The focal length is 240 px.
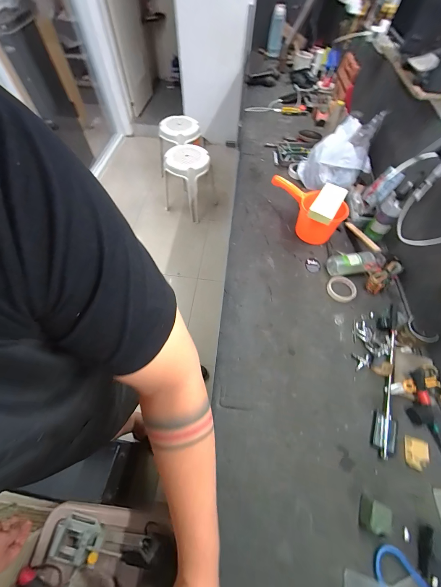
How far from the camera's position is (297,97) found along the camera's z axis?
151.2cm

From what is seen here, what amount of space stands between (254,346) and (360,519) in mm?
411

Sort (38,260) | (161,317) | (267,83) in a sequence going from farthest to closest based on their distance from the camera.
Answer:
(267,83) → (161,317) → (38,260)

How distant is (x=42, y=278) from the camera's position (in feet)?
0.462

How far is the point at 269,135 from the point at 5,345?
1.507 m

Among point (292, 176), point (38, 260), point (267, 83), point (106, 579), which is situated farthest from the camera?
point (267, 83)

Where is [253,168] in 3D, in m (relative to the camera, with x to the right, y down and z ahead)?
(0.156, -0.591, 1.112)

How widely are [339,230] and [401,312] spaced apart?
0.361m

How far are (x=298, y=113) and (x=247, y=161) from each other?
1.970ft

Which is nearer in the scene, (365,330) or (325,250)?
(365,330)

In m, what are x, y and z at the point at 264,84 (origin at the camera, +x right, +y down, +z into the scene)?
(0.309, -1.462, 1.645)

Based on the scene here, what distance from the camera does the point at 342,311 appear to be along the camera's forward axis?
73.0 centimetres

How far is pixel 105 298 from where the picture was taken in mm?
182

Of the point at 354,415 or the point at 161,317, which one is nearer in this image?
the point at 161,317

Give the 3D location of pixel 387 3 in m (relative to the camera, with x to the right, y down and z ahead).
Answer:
(0.660, -1.150, 0.935)

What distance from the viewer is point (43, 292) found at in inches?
5.70

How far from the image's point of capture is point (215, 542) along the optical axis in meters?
0.300

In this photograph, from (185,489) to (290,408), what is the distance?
359 millimetres

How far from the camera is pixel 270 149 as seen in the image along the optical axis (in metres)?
1.206

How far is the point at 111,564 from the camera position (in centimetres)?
71.0

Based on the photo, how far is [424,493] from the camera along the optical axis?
0.510 meters

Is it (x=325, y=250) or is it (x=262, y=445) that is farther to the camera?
(x=325, y=250)

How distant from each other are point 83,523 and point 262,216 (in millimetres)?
1217
